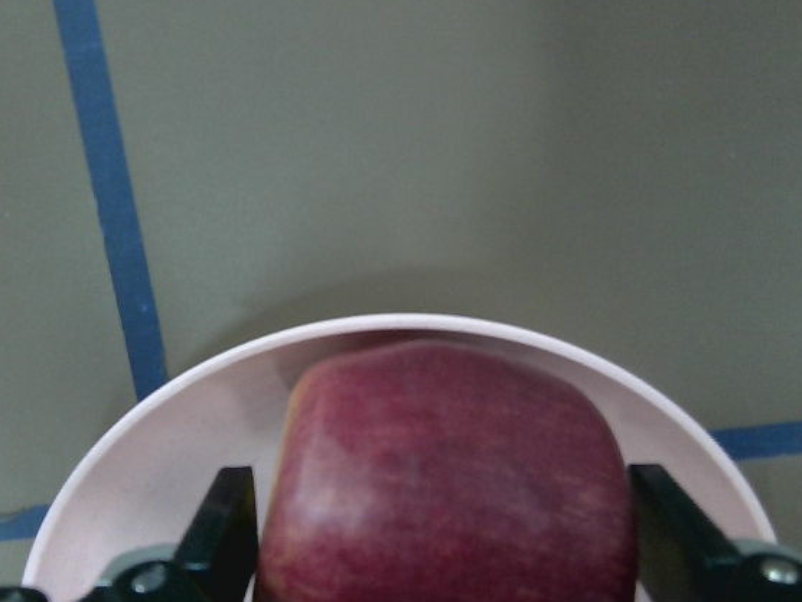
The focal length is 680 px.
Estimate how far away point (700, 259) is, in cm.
17.4
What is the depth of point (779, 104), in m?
0.16
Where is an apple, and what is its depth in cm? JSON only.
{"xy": [447, 534], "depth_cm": 10.7}
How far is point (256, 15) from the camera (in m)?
0.16
